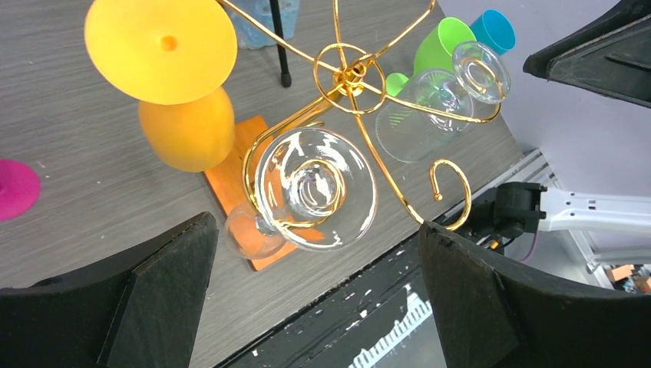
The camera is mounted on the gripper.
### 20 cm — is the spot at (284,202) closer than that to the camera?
yes

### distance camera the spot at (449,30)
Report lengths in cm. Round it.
Close to 55 cm.

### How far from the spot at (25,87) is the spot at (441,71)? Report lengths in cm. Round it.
That's roughly 52 cm.

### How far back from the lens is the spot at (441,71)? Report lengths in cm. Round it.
The spot at (441,71) sits about 27 cm away.

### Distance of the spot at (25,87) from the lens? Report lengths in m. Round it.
It's 0.43 m away.

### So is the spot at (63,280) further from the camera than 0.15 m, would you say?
no

